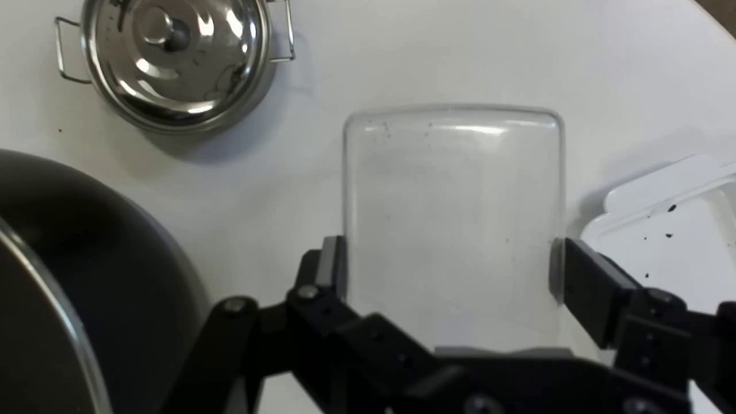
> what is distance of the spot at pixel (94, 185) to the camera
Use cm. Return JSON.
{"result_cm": 24.9}
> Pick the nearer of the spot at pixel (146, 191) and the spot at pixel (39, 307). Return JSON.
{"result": "spot at pixel (39, 307)"}
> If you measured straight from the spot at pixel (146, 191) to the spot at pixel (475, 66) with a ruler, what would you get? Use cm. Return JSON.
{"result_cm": 22.2}
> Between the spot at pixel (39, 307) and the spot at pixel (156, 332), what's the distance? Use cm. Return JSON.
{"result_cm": 6.2}
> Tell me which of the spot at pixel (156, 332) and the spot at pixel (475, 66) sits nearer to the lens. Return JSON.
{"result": "spot at pixel (156, 332)"}
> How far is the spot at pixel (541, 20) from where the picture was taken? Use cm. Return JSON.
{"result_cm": 24.3}
